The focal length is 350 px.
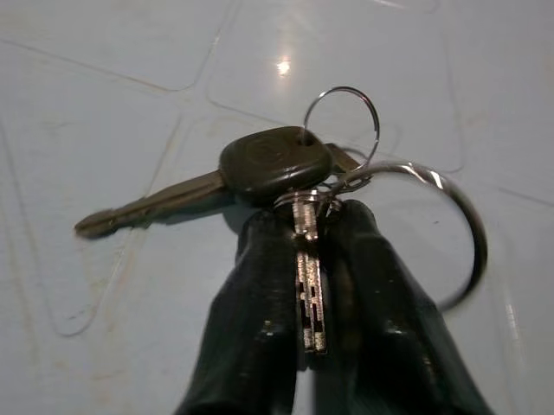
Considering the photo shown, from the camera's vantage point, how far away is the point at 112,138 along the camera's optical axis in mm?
119

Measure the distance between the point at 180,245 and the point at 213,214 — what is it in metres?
0.015

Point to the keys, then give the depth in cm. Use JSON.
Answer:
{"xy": [277, 173], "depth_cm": 10.4}

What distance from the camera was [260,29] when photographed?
167mm

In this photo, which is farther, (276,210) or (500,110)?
(500,110)

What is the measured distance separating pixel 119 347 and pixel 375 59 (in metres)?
0.154

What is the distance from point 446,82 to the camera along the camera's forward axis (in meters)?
0.161

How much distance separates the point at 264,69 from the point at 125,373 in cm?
12.2

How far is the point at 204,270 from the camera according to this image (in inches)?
4.03

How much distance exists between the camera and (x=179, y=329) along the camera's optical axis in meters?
0.092

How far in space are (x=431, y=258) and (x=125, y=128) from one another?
0.361 feet

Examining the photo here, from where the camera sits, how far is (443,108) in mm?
150

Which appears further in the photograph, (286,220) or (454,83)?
(454,83)

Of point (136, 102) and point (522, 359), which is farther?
point (136, 102)

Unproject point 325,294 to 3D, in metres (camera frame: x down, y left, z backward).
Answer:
(0.025, -0.013, -0.091)

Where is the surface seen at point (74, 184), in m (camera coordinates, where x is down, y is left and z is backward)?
(-0.005, 0.062, -0.109)

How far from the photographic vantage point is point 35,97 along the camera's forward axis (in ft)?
0.412

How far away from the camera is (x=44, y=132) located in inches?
4.64
